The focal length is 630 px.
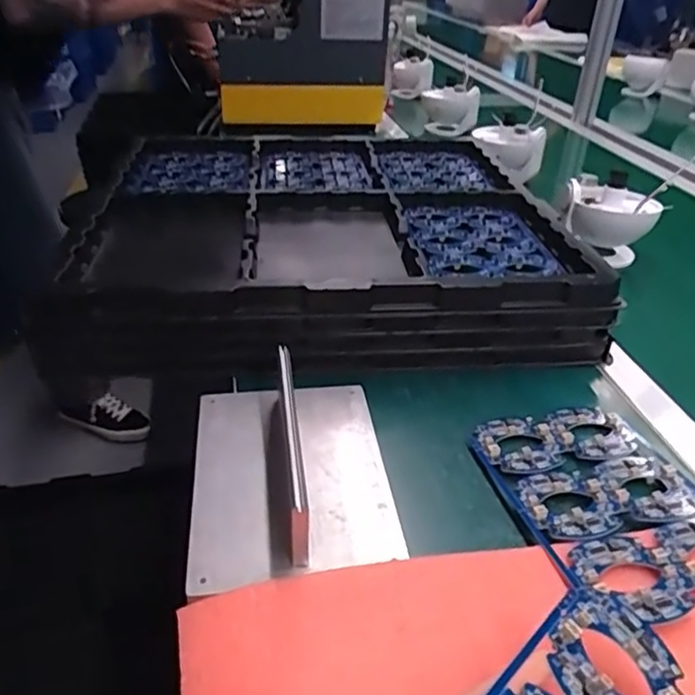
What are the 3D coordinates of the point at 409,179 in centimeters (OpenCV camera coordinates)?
(8.5, -22.9, 85.9)

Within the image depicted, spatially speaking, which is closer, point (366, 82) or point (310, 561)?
point (310, 561)

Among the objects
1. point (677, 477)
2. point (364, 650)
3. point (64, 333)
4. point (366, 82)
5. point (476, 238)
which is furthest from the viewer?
point (366, 82)

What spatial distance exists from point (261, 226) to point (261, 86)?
60.2 centimetres

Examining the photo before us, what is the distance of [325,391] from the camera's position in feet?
1.828

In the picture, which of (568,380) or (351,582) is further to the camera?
(568,380)

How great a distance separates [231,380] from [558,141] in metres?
1.201

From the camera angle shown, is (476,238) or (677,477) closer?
(677,477)

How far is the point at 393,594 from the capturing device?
0.372 m

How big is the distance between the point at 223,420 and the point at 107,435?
115.4cm

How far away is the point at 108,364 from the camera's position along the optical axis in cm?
57.2

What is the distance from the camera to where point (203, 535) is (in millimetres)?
415

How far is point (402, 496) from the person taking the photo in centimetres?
47.5

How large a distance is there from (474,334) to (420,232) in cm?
16.8

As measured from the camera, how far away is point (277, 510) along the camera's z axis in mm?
430

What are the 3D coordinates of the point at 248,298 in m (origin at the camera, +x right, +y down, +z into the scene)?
(-0.086, -0.042, 0.547)

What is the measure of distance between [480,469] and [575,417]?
10.7cm

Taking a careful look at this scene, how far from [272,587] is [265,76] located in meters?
1.028

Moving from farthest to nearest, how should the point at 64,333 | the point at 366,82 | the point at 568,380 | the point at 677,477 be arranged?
1. the point at 366,82
2. the point at 568,380
3. the point at 64,333
4. the point at 677,477

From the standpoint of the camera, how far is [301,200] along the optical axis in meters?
0.768

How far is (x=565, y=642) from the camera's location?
12.20 inches

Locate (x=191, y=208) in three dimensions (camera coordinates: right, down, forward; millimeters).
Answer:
(-180, -160, 728)

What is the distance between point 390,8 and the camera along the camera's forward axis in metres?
1.195
